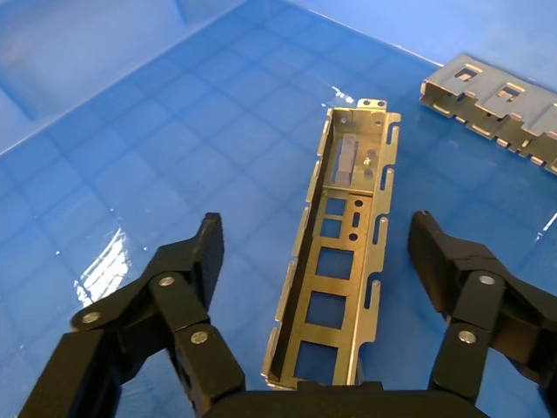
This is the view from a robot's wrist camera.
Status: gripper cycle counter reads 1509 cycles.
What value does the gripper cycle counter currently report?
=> The gripper cycle counter reports 1509 cycles.
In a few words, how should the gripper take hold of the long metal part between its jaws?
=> Gently, across its narrow sides.
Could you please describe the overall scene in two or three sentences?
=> The open black jaws of a gripper are positioned on either side of a long, channel-shaped metal part with rectangular cut-outs. The part rests on the shiny blue floor of a container. A second metal part, silver in colour, lies near the right edge of the view.
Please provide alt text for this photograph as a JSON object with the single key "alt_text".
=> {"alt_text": "A black robotic gripper positioned over a slotted metal bracket inside a blue bin, with another metal part nearby."}
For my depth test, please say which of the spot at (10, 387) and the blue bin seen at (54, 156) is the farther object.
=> The blue bin seen at (54, 156)
